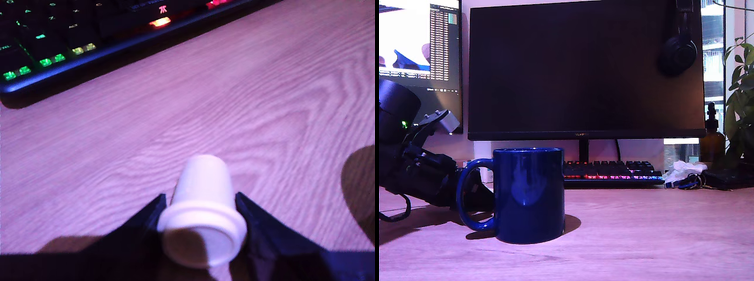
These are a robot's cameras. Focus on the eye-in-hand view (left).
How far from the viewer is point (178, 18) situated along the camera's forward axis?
0.23 m

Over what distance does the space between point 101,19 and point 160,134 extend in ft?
0.33

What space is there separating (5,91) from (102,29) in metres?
0.08

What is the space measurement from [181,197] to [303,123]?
11.7cm

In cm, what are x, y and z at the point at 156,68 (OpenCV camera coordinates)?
(-2.8, -6.2, 22.2)

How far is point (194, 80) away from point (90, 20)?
8.9 centimetres

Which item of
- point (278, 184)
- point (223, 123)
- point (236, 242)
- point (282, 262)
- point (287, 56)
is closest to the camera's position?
point (282, 262)

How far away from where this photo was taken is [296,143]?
0.17 m

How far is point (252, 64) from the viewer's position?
23.0cm

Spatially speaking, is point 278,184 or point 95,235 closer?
point 95,235

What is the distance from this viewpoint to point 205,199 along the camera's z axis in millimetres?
99

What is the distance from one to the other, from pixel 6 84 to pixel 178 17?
0.478ft

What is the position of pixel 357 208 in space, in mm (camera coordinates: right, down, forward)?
(88, 34, 139)

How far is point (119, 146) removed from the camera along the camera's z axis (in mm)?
163

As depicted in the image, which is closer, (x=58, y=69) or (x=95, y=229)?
(x=95, y=229)

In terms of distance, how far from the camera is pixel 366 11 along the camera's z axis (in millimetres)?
312

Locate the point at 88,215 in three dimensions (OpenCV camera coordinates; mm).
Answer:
(-50, 36, 132)

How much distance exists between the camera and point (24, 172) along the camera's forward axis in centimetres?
14.8

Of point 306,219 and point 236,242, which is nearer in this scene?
point 236,242

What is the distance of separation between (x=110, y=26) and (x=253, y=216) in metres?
0.17

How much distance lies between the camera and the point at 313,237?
128 millimetres

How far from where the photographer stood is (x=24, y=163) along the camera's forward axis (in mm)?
153

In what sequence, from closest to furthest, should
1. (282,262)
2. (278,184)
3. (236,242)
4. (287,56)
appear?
(282,262)
(236,242)
(278,184)
(287,56)
